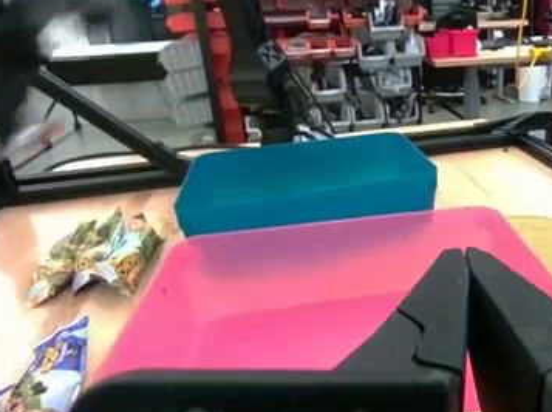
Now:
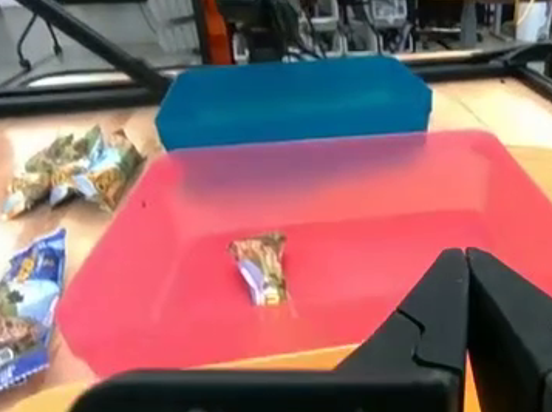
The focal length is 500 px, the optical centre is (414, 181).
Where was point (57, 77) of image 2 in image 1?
[80, 162]
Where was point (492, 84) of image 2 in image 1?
[495, 153]
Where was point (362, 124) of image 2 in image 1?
[371, 202]
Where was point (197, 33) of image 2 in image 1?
[210, 108]
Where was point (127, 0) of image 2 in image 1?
[144, 79]
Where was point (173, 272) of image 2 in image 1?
[191, 357]
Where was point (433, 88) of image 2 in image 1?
[438, 163]
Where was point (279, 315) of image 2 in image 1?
hidden
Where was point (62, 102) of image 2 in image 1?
[85, 187]
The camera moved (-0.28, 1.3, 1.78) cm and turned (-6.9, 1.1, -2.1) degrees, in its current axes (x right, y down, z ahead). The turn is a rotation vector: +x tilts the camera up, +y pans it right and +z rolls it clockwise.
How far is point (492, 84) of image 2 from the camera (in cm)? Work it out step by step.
In image 1: (495, 153)
Lens distortion: small
Corrected for the turn = (495, 153) rotated by (6.9, -1.1, 2.1) degrees = (488, 95)
Parallax in y = 95 - 84 = 11 px
Pixels from centre = 95 - 181 = -86 px
Depth = (focal length × move down - pixels from centre × move ahead) / parallax = (500 × 1.3 - (-86) × 1.78) / 11 = (650 - (-153.08)) / 11 = 803.08 / 11 = 73.0 cm
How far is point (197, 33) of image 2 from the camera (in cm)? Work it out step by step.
In image 1: (210, 108)
Lens distortion: small
Corrected for the turn = (210, 108) rotated by (6.9, -1.1, 2.1) degrees = (197, 36)
Parallax in y = 36 - 33 = 3 px, too small to triangulate
Depth ≈ 248.6 cm
